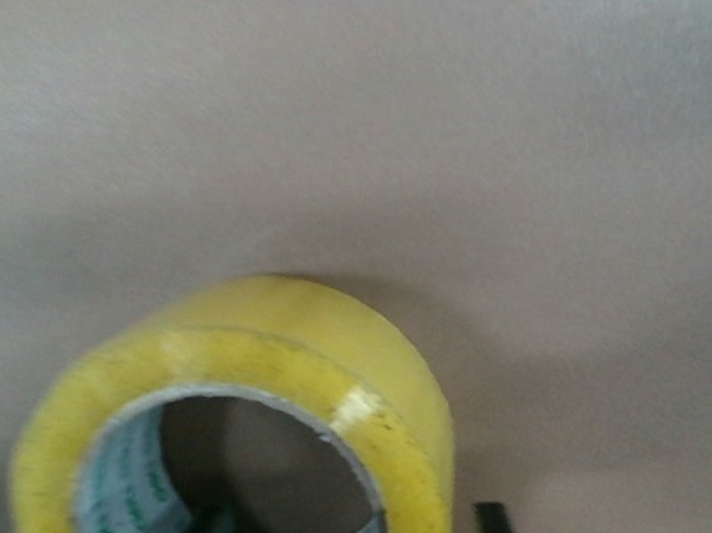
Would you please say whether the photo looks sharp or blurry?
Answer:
Somewhat blurry
Measure the straight-line distance from the spot at (291,76) to the tape at (272,336). (Unit: mm) Roughly is fine. Format: JSON
Answer:
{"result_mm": 76}
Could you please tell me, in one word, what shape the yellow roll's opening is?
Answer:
Round
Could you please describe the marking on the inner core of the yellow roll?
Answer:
Green printed lettering
